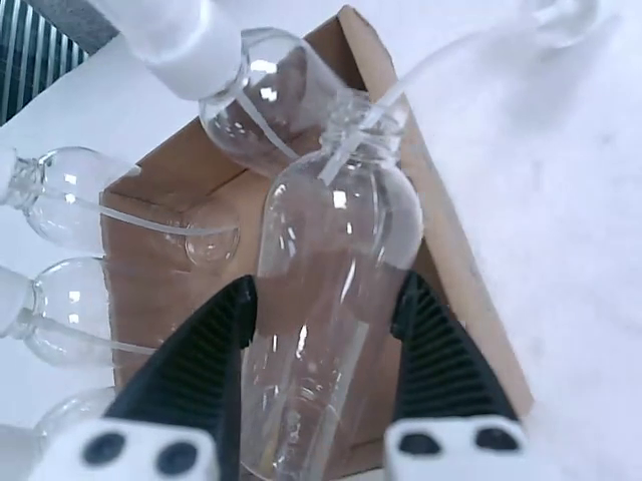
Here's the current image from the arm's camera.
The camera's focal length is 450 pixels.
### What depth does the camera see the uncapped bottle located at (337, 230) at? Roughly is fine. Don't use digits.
five inches

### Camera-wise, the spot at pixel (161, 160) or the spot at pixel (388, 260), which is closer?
the spot at pixel (388, 260)

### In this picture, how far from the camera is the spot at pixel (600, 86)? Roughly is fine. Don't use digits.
seven inches

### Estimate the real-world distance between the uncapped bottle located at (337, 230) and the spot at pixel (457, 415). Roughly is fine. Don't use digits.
two inches

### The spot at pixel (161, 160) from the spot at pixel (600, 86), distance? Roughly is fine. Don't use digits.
eight inches

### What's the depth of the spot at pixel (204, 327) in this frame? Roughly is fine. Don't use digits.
four inches

